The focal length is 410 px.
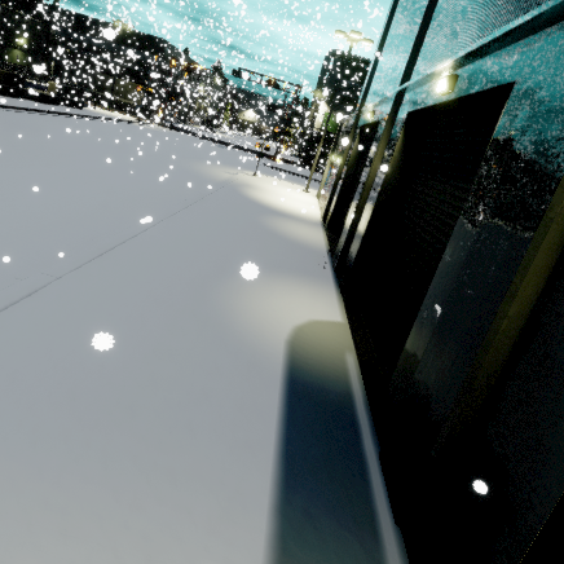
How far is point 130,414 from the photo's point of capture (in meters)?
4.31

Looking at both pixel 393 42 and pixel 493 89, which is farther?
pixel 393 42

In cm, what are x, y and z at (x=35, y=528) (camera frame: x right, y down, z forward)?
(-176, 174, 303)

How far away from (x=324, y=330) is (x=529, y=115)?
193 inches

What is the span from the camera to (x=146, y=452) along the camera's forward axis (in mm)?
3948

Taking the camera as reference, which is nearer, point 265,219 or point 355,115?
point 265,219

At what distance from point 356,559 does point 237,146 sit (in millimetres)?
53719

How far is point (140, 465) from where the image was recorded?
3.79m

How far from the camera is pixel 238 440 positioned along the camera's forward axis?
446 centimetres

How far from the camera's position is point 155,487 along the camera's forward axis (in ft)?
11.9

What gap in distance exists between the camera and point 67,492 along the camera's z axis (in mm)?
3348

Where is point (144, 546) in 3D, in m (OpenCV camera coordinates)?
(-1.03, 1.94, 3.17)

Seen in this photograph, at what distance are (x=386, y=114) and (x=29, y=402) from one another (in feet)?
32.8

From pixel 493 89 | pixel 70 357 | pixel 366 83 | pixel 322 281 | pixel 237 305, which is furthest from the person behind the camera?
pixel 366 83

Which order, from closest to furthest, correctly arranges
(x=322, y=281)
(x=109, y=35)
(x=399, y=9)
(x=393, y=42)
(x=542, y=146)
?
1. (x=542, y=146)
2. (x=109, y=35)
3. (x=322, y=281)
4. (x=393, y=42)
5. (x=399, y=9)

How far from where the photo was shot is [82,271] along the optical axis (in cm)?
702

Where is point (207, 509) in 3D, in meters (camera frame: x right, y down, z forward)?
(-0.64, 1.90, 3.61)

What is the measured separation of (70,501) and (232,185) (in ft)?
62.4

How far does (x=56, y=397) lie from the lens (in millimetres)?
4196

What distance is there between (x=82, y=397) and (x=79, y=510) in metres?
1.31

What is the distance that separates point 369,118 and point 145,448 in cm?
1331

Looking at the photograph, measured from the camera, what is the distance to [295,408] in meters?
5.28

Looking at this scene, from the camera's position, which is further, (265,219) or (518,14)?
(265,219)
